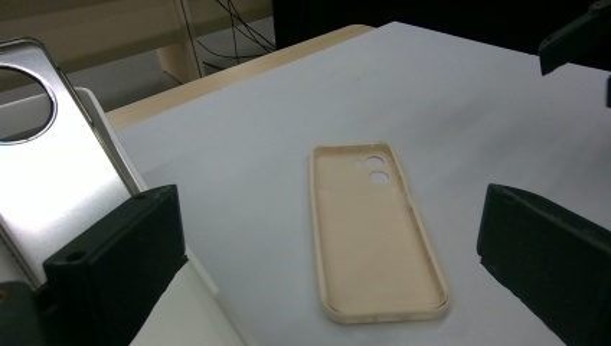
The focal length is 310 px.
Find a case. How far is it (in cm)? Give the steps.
Location: (375, 229)
Opposite edges: (315, 239), (422, 227)
Span in the image = sqrt((422 - 315)^2 + (239 - 227)^2) = 108 px
Physical span ≈ 8.4 cm
Distance from the camera = focal length * physical span / span in the image = 310 * 8.4 / 108 = 24.1 cm
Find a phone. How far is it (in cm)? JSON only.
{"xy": [65, 180], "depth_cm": 21.9}
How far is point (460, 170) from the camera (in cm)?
29.3
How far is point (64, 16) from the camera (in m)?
1.238
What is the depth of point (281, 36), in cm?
156.4
